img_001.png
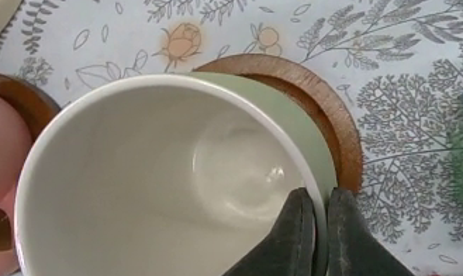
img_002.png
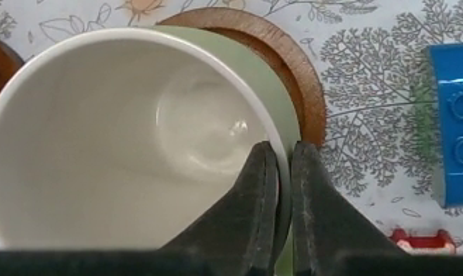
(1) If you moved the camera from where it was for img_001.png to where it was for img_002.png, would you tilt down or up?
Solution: down
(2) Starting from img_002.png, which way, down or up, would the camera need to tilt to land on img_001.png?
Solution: up
